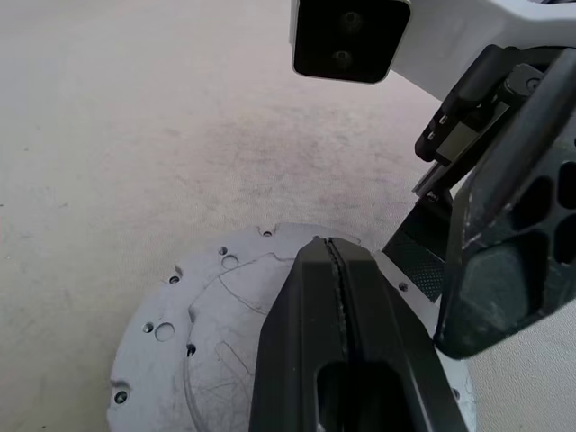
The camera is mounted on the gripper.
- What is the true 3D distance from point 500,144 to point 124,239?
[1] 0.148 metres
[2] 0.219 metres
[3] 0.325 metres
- 1
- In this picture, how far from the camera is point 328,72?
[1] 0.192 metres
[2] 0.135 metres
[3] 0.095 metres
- 2
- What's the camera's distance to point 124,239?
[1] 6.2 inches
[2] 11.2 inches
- 1
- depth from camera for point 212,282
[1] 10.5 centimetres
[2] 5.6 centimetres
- 1
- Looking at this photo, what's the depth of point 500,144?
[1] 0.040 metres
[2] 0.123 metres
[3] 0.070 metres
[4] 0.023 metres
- 3
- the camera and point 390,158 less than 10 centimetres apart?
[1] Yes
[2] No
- 2
